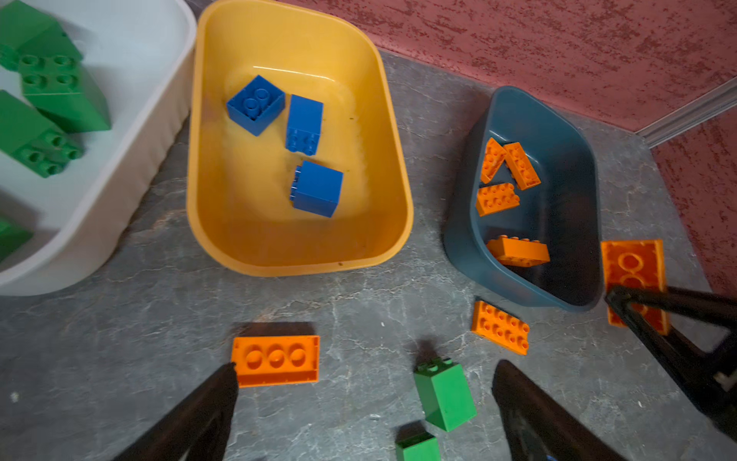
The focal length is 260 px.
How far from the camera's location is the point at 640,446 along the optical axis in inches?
11.58

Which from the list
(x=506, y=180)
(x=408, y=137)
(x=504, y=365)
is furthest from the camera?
(x=506, y=180)

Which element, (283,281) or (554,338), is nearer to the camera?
(283,281)

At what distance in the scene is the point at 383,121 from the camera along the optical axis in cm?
25.7

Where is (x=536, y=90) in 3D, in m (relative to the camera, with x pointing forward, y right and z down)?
(0.481, 0.317, -0.239)

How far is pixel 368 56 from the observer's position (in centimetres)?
27.5

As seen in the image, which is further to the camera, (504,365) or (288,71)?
(288,71)

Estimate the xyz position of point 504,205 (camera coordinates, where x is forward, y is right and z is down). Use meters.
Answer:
(0.331, 0.178, -0.028)

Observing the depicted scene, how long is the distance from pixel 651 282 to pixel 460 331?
152mm

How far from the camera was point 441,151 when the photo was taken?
0.346 metres

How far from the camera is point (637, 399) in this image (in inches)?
12.40

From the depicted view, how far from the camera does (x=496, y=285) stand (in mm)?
264

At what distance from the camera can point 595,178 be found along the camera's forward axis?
32.1cm

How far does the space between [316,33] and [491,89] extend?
11.87 inches

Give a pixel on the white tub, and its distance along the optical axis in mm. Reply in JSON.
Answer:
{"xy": [119, 200], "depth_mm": 175}

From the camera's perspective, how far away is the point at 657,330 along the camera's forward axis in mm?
200

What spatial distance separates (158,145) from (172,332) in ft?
0.442

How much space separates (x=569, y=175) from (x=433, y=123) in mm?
197
